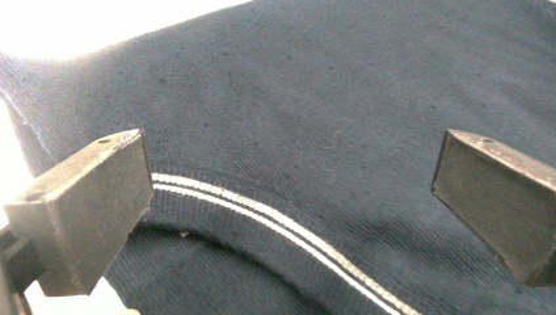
What is the depth value of the point at (168,133)? In m, please. Format: JSON
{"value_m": 0.154}
Give me the depth of the point at (257,71). In m, please. Format: JSON
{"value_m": 0.194}
How far does the camera sit from the point at (492,19)? In m, please. Format: JSON
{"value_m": 0.284}
What is the distance between the camera and the point at (70,64)? In m, please. Format: JSON
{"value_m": 0.168}
Q: distance between the point at (492,19) and the point at (168,133)? In m, please. Format: JSON
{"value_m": 0.330}
If I'm looking through this camera, how far away is the point at (164,252)? In m, please. Format: JSON
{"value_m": 0.118}
Is the separation between the point at (32,105) and the camera under 0.32 m? Format: JSON
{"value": true}
is the camera less than 0.3 m away from the point at (450,265)
Format: JSON
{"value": true}
